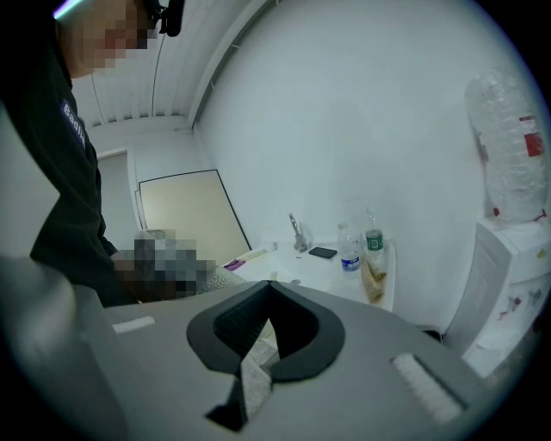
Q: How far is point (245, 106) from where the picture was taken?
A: The camera is separated from point (245, 106) by 85.9 cm.
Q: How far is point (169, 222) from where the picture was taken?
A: The camera is separated from point (169, 222) by 102.1 cm.
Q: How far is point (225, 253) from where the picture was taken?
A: The camera is separated from point (225, 253) by 125.2 cm.
